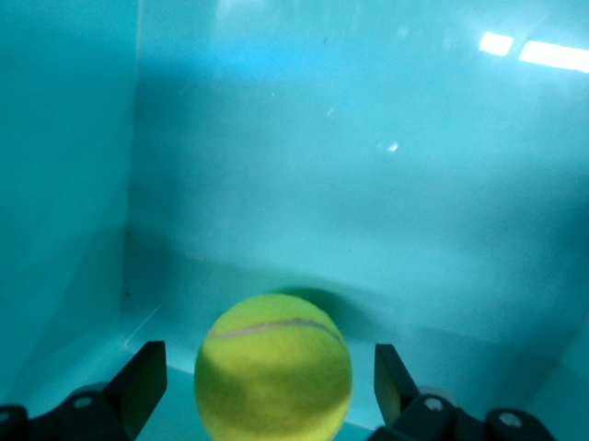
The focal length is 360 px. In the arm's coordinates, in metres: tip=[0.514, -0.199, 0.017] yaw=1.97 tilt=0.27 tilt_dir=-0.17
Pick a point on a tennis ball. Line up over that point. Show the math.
Tennis ball: at (272, 372)
Going straight down, the gripper lands at: (273, 351)
Error right in the image: about 0.006 m
Error up in the image: about 0.017 m, after correcting for the viewing angle (in raw pixels, the point is below the landing spot)
Image right, in the arm's axes = (cos(yaw), sin(yaw)) = (cos(1.97), sin(1.97)) = (-0.389, 0.921)
Image up, in the arm's axes = (-sin(yaw), cos(yaw)) = (-0.921, -0.389)
Move = error right * image right + error up * image up = 0.006 * (-0.389, 0.921) + 0.017 * (-0.921, -0.389) = (-0.018, -0.001) m
Goal = tip + move = (0.514, -0.199) + (-0.018, -0.001) = (0.496, -0.200) m
Distance to move = sqrt((-0.018)^2 + (-0.001)^2) = 0.018 m
Lined up to begin with (within 0.02 m)? 0.018 < 0.02, so yes
